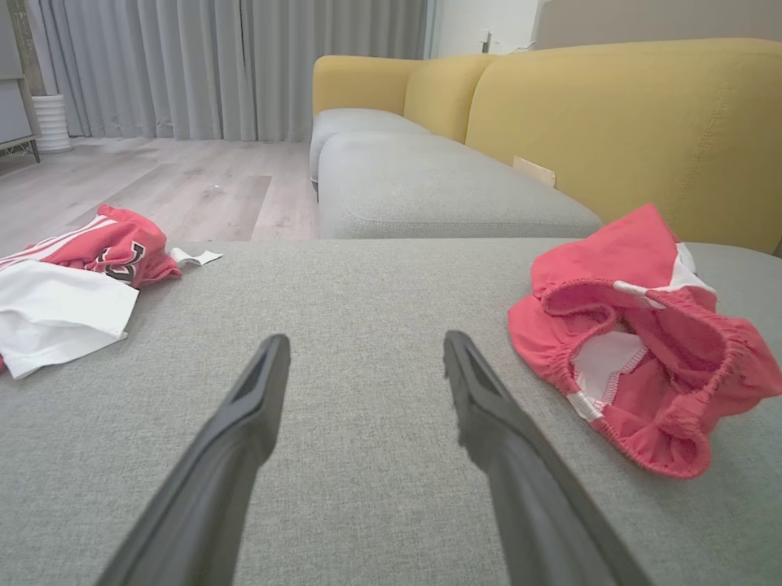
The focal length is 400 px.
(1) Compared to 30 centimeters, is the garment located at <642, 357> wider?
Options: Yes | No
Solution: No
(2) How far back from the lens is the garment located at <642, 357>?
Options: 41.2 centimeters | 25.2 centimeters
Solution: 25.2 centimeters
